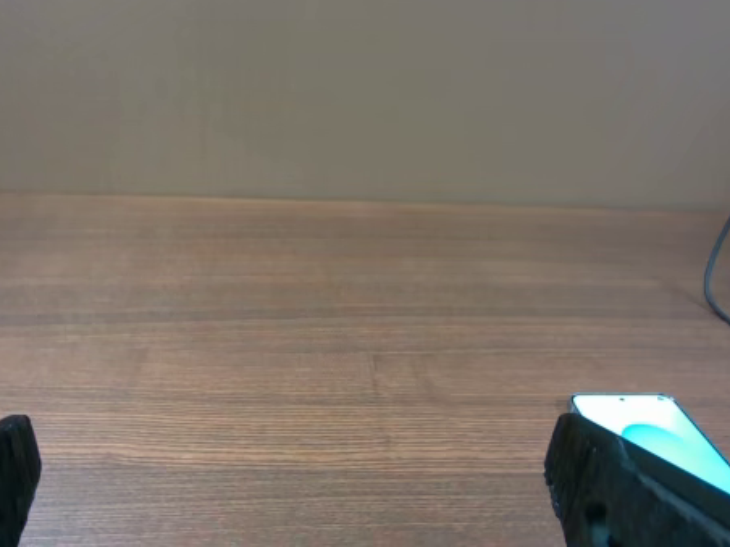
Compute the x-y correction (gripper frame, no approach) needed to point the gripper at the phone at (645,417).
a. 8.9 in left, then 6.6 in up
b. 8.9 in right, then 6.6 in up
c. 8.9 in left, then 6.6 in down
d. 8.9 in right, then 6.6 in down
d. 8.9 in right, then 6.6 in down
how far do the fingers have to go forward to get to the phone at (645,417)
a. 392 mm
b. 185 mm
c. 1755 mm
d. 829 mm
b. 185 mm
